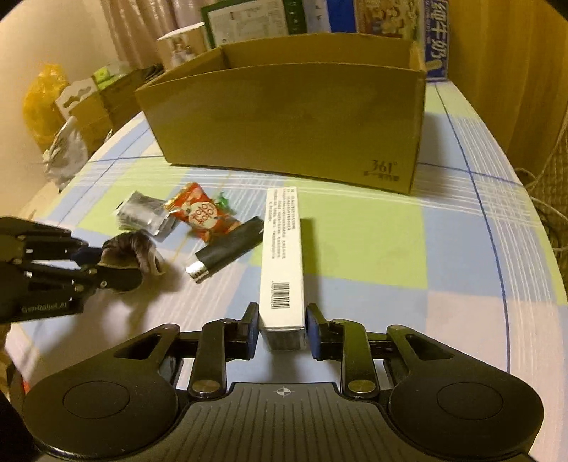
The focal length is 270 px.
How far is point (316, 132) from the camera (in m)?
0.236
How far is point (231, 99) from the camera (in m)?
0.237
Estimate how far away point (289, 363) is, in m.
0.166
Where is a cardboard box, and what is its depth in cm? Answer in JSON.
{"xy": [284, 117], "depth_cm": 23.4}
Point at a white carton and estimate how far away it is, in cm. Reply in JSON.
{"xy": [282, 256], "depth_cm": 15.1}
